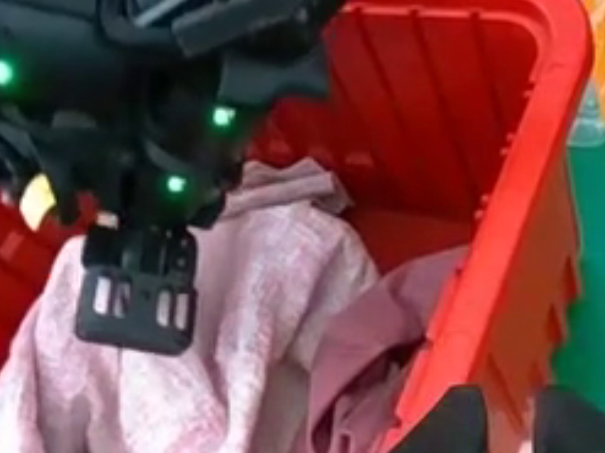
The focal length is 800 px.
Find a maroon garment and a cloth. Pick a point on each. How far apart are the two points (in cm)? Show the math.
Maroon garment: at (373, 336), depth ≈ 42.5 cm
Cloth: at (111, 427), depth ≈ 46.7 cm
Gap in the image plane ≈ 16.7 cm
Depth gap = 46.7 − 42.5 = 4.2 cm
Total distance = √(gap in the image plane² + depth gap²) = √(16.7² + 4.2²) = 17.2 cm
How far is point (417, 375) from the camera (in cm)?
28.6
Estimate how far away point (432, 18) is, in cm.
38.5
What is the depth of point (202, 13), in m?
0.281
